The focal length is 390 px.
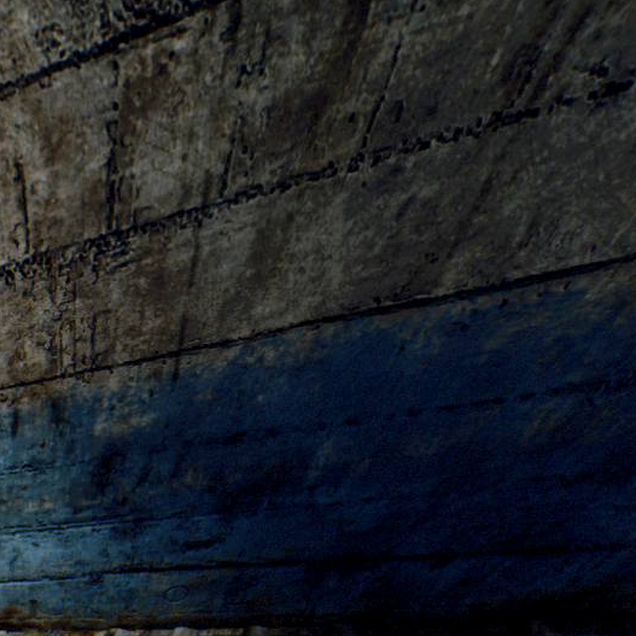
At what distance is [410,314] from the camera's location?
2.48 ft

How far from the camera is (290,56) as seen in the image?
572mm

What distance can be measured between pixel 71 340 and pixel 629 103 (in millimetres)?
1142

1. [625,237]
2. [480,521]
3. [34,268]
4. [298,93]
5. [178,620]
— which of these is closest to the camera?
[298,93]

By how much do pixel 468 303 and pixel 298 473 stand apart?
2.03 feet

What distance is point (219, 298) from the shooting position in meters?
0.80

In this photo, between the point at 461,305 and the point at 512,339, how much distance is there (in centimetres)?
13

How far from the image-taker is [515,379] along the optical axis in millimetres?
797

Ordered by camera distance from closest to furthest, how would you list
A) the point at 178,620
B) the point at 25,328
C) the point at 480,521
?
the point at 25,328 → the point at 480,521 → the point at 178,620

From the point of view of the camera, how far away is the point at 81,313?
0.86m

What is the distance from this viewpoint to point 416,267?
2.33ft

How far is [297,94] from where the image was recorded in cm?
60

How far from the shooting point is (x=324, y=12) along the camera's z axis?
0.54 m

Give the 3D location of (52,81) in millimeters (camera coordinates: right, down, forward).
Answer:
(-431, -385, 626)

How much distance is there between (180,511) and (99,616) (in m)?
0.85

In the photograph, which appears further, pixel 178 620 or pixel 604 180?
pixel 178 620

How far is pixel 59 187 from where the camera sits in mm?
724

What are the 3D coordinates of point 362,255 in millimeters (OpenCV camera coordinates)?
(83, -117, 713)

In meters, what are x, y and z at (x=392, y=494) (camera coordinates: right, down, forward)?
(0.19, 0.46, 1.01)

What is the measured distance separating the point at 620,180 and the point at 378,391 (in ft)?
1.88

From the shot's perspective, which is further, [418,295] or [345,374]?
[345,374]

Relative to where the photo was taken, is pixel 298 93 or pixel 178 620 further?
pixel 178 620

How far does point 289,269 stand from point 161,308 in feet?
0.98
